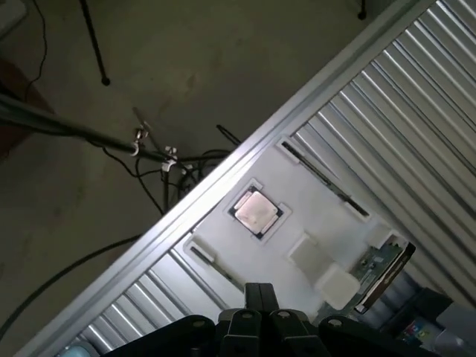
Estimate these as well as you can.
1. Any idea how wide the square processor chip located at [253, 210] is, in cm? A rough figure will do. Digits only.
5
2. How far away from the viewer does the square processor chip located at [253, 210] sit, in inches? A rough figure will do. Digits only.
14
